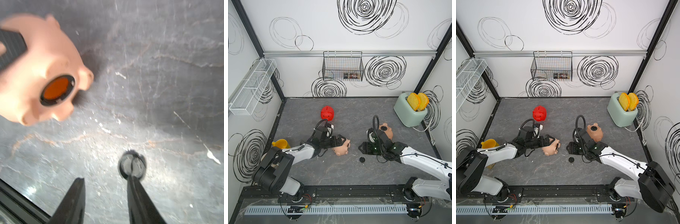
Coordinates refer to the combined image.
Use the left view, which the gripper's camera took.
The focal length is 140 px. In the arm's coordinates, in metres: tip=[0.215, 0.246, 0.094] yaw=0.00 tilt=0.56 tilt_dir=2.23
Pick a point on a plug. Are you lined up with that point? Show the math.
Plug: pixel (132, 163)
Spot straight below the gripper: (134, 145)
Gap right in the picture ≈ -0.003 m
Gap up in the picture ≈ -0.022 m
Picture right, in the arm's axes = (cos(yaw), sin(yaw)) = (cos(0.00), sin(0.00)) = (1.000, 0.000)
Picture up, in the arm's axes = (-sin(yaw), cos(yaw)) = (0.000, 1.000)
Move = gap right × picture right + gap up × picture up = -0.003 × (1.000, 0.000) + (-0.022) × (0.000, 1.000) = (-0.003, -0.022) m
Target = tip + move = (0.215, 0.246) + (-0.003, -0.022) = (0.212, 0.224) m
Distance to move = √((-0.003)² + (-0.022)²) = 0.022 m
Lined up (within 0.02 m)? 0.022 ≥ 0.02, so no
